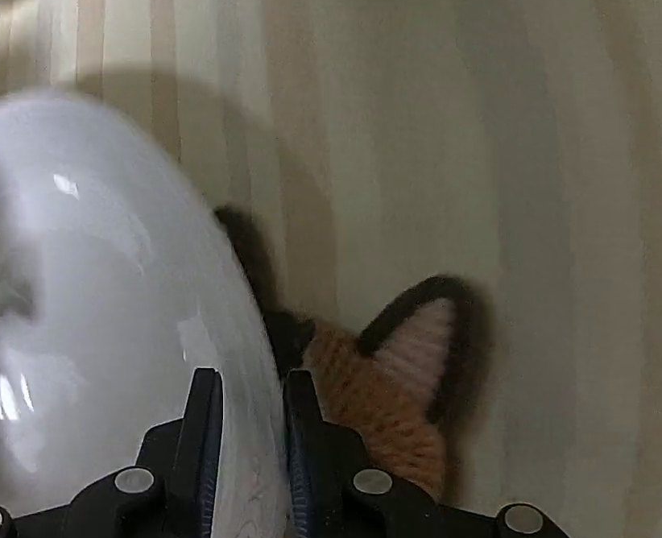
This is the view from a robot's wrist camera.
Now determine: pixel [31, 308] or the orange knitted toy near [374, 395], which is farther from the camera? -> pixel [31, 308]
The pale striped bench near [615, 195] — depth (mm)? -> 110 millimetres
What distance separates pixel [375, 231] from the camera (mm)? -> 129 millimetres
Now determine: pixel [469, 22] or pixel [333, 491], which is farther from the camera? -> pixel [469, 22]
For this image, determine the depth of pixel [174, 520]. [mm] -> 68 millimetres
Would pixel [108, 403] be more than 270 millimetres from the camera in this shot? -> no
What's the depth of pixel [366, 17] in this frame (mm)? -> 128 millimetres
